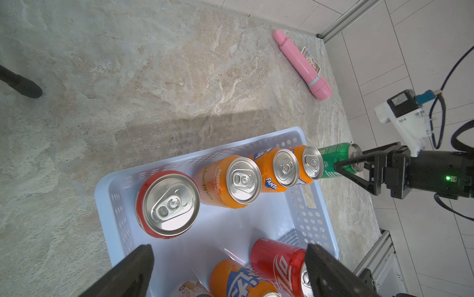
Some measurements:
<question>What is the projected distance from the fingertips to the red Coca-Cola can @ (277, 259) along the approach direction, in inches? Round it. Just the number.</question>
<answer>4</answer>
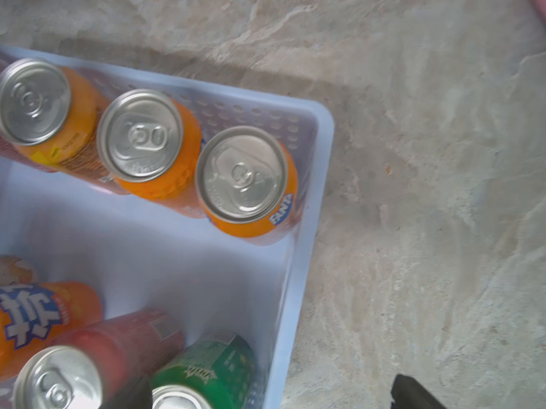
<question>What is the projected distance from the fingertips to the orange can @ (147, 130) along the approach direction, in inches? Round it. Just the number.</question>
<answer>5</answer>
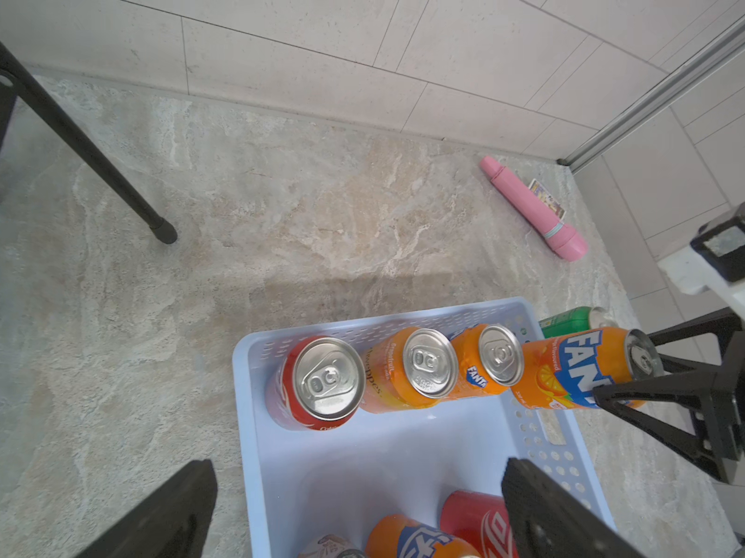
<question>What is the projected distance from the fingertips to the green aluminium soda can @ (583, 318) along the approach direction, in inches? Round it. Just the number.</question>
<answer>10</answer>
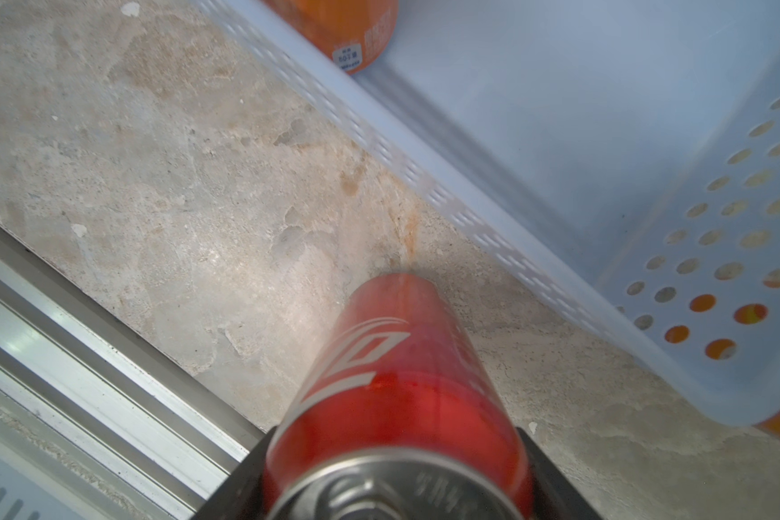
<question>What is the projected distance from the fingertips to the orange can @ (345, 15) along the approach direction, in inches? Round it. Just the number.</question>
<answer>3</answer>
